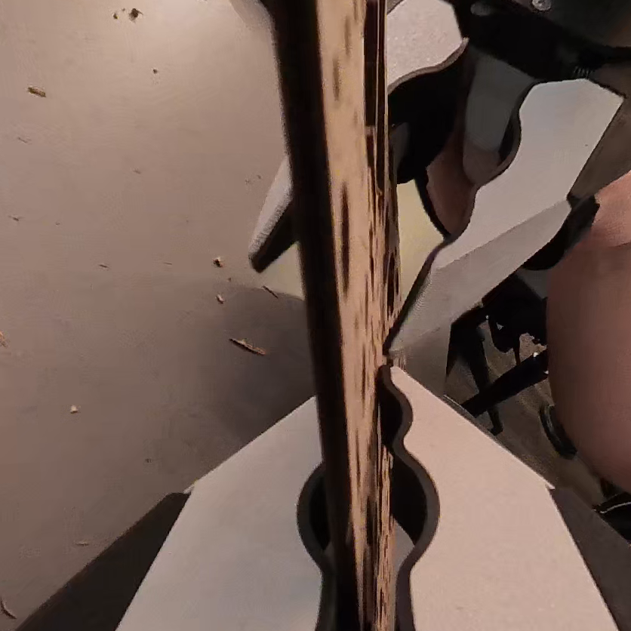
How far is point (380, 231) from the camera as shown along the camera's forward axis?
12.7 cm

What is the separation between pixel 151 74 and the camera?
0.261m

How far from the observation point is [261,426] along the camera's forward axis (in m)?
0.187

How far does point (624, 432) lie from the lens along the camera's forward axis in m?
0.381

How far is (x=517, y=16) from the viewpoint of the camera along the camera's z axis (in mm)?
200

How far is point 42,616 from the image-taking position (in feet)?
0.241

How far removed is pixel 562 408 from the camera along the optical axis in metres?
0.397

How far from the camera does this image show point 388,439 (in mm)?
127
